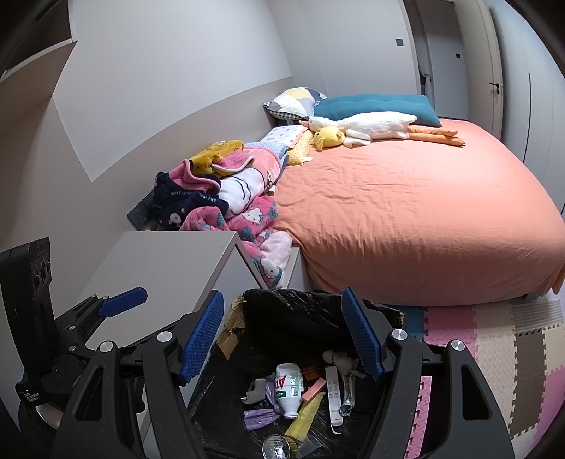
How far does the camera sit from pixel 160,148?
28.4 inches
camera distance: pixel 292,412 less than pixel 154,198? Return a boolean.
true
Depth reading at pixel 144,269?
16.7 inches
